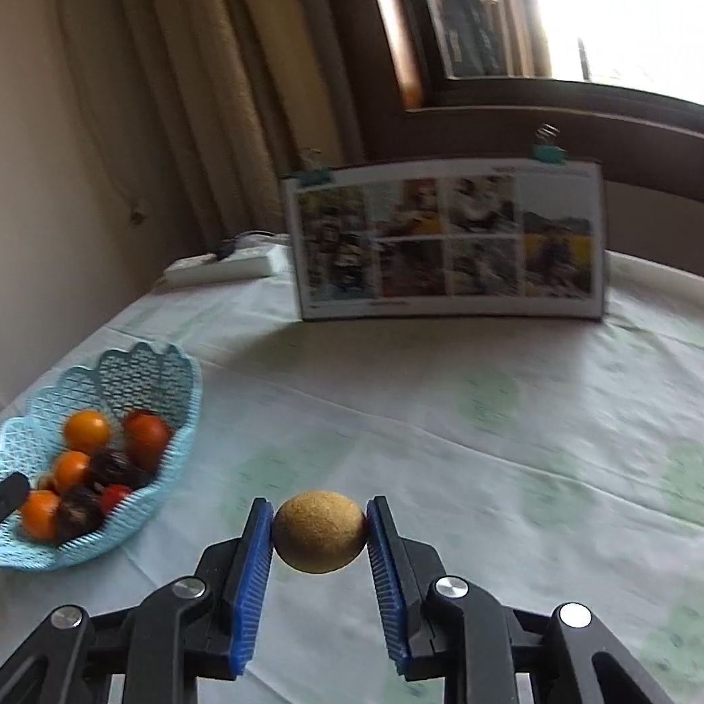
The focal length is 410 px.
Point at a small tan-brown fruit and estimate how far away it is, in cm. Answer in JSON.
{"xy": [317, 532], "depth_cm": 10.9}
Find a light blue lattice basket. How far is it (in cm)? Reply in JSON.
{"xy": [154, 378], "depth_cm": 32.6}
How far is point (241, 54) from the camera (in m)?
0.550
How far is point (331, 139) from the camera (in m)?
0.684
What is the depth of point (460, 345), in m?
0.319
